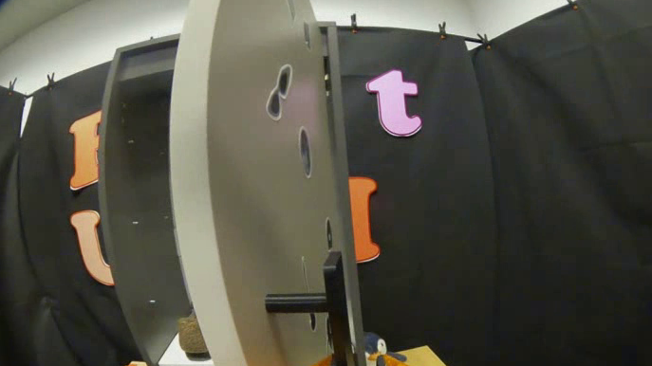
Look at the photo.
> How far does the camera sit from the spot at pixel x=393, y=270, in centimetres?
105.2 cm.
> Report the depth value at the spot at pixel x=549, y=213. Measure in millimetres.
808 mm.
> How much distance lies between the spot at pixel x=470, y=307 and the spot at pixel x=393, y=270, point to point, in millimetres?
370 mm.
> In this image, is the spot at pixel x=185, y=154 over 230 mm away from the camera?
No.
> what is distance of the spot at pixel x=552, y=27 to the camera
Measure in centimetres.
69.0 cm.
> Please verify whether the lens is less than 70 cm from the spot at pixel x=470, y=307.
No.
